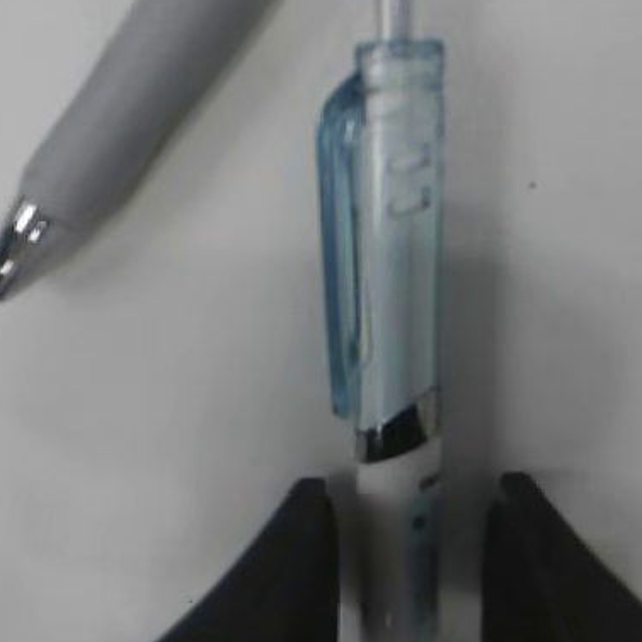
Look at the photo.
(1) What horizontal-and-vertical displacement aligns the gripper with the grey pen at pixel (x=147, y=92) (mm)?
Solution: 30 millimetres left and 57 millimetres up
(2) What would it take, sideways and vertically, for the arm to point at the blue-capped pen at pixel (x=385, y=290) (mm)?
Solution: 2 millimetres left and 36 millimetres up
